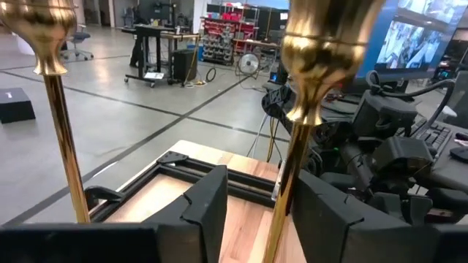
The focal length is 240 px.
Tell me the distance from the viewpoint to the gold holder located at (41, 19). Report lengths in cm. The gold holder located at (41, 19) has a depth from the camera of 8.4 centimeters.
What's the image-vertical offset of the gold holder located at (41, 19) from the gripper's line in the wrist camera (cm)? From the hand camera's perspective, the gold holder located at (41, 19) is offset from the gripper centerline by 6.5 centimeters up.
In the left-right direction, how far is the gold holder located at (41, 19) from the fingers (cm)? Lining my fingers up with the gold holder located at (41, 19) takes a sideways move of 7.9 centimeters to the left.
